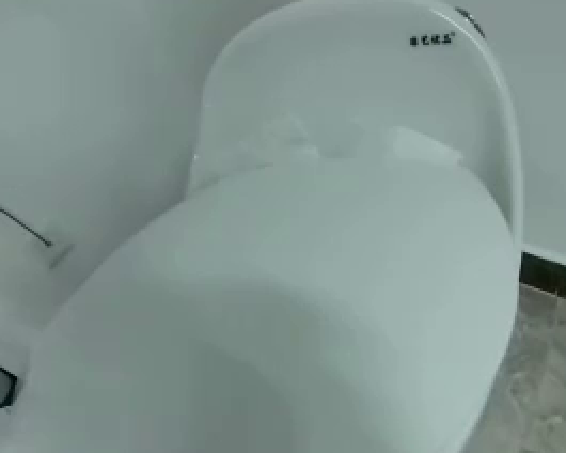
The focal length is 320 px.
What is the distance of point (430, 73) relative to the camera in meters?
0.361

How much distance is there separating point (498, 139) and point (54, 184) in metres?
0.889

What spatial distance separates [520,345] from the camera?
60.1 centimetres

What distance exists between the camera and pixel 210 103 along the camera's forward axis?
0.478m

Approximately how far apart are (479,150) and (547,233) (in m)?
0.477

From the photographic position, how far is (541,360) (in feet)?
1.834

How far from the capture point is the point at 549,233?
0.627 metres

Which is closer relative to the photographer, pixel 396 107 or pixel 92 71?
pixel 396 107

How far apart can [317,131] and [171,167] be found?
68.5cm

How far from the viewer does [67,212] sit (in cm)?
76.6

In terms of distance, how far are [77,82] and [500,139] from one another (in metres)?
0.902

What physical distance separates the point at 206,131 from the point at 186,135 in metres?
0.623

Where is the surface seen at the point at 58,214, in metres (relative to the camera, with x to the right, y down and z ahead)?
(-0.568, -0.065, 0.748)

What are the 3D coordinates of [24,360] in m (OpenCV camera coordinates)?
(-0.693, 0.303, 0.652)

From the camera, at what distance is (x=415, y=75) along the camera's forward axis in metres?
0.372

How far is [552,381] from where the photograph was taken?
20.24 inches

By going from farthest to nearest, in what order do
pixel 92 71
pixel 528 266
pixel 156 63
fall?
pixel 156 63
pixel 92 71
pixel 528 266

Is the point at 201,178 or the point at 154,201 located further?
the point at 154,201

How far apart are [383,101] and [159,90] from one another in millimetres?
778

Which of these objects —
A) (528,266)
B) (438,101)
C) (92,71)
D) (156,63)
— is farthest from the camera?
(156,63)

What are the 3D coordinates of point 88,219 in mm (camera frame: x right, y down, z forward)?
(-520, -48, 814)

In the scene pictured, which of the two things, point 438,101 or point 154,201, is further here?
point 154,201

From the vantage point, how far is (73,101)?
2.496 feet
